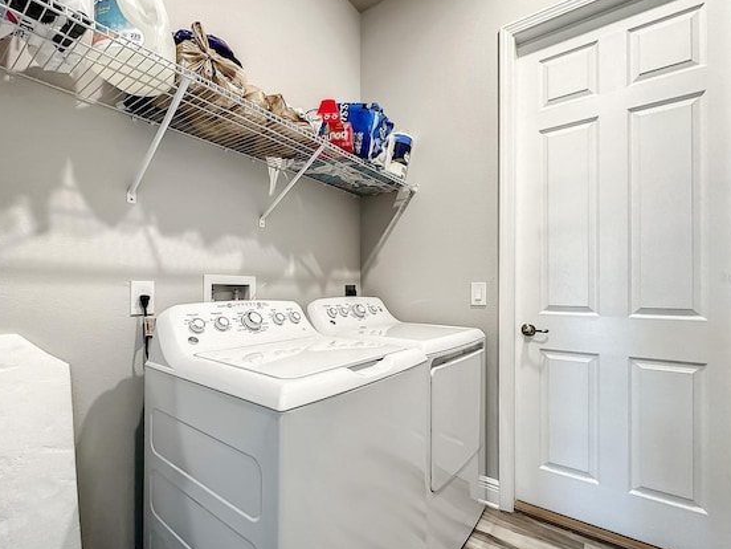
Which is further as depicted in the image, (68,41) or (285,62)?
(285,62)

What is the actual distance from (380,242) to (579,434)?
1.41 m

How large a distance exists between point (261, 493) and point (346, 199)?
174 centimetres

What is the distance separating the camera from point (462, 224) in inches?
77.2

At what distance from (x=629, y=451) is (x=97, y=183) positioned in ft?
7.55

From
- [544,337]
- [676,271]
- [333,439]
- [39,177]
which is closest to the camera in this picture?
[333,439]

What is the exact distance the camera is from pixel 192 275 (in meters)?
1.37

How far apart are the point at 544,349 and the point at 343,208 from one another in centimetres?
133

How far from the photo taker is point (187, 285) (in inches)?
53.3

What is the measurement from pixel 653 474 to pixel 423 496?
1065mm

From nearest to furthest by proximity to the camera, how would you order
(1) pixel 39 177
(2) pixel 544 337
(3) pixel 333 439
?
(3) pixel 333 439 < (1) pixel 39 177 < (2) pixel 544 337

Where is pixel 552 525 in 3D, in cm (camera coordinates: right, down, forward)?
(86, 116, 169)

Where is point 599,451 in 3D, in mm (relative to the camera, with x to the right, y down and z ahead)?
(1034, 788, 1650)

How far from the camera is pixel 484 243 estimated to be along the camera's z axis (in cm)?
189

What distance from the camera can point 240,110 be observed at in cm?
121

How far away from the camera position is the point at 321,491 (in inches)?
31.5

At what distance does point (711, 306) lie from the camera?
4.81 ft

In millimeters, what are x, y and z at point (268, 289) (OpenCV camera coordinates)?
(-468, 73, 1678)

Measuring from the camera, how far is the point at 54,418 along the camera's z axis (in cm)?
95

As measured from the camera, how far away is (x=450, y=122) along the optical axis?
201cm

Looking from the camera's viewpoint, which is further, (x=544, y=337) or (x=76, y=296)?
(x=544, y=337)

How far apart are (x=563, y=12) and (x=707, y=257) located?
1233 mm

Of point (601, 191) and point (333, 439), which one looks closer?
point (333, 439)
